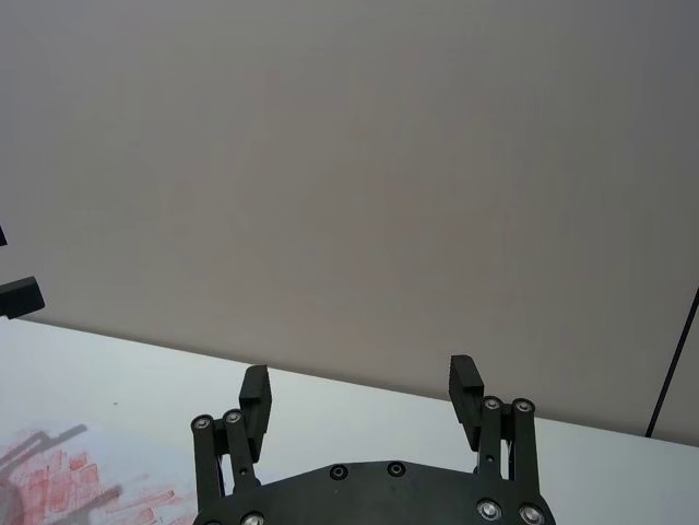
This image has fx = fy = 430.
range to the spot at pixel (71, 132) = 45 cm.
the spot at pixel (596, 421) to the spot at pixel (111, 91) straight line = 57 cm.
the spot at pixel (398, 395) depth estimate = 44 cm.
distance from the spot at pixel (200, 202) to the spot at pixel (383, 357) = 25 cm.
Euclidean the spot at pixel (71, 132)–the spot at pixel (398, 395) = 44 cm.
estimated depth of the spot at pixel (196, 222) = 46 cm.
